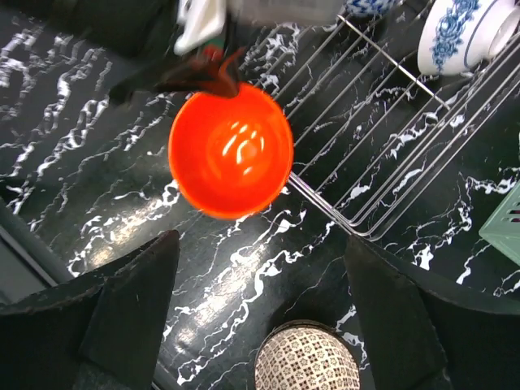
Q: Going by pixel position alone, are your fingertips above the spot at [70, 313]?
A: yes
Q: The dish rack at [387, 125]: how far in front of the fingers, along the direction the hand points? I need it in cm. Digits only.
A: 26.9
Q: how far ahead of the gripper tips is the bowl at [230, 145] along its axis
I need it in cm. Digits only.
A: 14.3
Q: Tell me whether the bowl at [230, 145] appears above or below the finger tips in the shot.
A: above
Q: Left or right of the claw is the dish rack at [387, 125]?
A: right
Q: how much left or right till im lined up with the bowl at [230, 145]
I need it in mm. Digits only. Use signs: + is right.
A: -28
